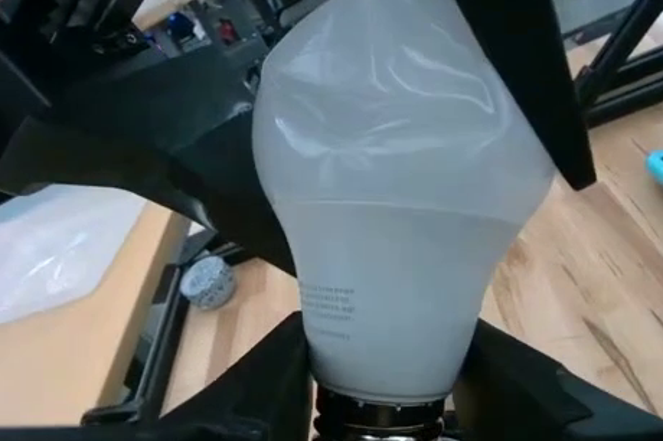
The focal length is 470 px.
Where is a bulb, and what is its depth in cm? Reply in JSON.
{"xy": [405, 167], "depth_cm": 7.2}
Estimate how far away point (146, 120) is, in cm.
14.0
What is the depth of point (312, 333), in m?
0.087
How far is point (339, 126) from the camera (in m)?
0.074
